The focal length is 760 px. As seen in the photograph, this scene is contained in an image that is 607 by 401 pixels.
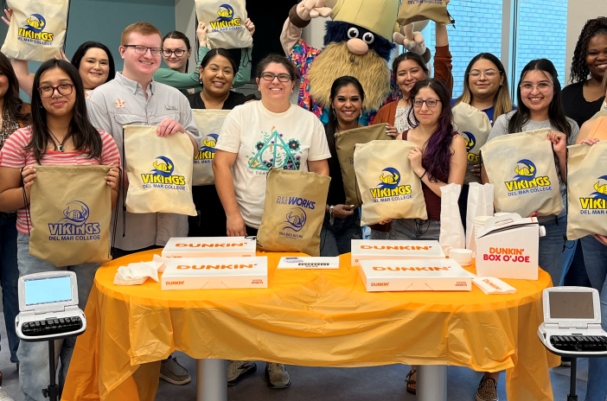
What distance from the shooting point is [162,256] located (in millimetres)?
3058

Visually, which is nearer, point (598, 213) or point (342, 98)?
point (598, 213)

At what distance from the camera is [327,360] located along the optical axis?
2667mm

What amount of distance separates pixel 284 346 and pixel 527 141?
1352mm

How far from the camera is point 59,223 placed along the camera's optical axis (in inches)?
118

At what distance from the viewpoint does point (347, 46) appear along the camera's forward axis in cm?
440

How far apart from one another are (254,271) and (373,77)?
1910 millimetres

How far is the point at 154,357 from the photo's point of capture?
2710 millimetres

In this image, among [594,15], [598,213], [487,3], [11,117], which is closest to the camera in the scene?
[598,213]

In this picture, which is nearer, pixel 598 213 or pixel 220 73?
pixel 598 213

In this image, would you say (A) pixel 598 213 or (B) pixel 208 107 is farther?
(B) pixel 208 107

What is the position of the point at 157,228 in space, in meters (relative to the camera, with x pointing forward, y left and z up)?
(3.60, 0.69, -0.13)

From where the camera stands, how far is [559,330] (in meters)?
2.42

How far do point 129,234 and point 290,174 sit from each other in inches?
34.0

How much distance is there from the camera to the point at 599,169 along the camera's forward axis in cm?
296

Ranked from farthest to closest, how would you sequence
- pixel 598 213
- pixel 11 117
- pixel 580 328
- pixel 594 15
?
pixel 594 15 → pixel 11 117 → pixel 598 213 → pixel 580 328

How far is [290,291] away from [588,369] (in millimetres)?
1520

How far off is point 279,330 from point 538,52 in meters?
3.31

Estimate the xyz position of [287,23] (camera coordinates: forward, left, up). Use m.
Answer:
(4.77, 0.10, 1.11)

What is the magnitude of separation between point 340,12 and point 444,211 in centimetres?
180

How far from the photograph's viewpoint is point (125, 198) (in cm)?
330

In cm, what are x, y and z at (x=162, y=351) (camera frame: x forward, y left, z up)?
(271, 50, -54)

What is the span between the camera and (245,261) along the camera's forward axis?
2943 mm
